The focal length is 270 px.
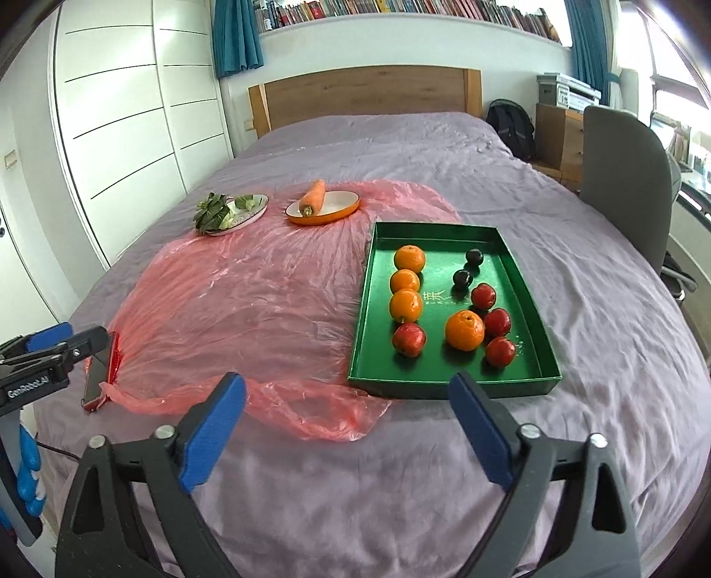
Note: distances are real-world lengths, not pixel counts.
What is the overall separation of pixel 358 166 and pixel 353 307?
26.93 inches

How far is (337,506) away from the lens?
17.9cm

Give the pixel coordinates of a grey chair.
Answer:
(621,178)

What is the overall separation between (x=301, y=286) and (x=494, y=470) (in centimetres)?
35.1

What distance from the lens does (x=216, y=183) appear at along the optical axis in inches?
37.77

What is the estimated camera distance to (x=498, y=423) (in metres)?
0.07

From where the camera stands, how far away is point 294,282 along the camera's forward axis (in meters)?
0.40

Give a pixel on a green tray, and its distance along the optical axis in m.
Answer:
[438,278], 0.375 m

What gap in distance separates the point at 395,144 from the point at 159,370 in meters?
1.19

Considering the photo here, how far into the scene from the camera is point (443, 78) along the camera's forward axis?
4.060 ft

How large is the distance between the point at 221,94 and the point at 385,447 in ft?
7.54

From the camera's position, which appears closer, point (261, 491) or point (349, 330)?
point (261, 491)

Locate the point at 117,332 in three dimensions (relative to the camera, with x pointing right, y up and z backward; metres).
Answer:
(-0.435, -0.065, -0.379)

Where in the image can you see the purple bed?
(599,311)

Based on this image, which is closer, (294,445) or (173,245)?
(294,445)

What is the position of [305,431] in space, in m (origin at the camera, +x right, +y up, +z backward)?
(-0.036, -0.115, -0.214)

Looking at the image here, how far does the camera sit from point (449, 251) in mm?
420

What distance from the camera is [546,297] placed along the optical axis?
0.32 meters

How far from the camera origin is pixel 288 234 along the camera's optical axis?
529 mm

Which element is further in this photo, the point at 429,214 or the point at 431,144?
the point at 431,144
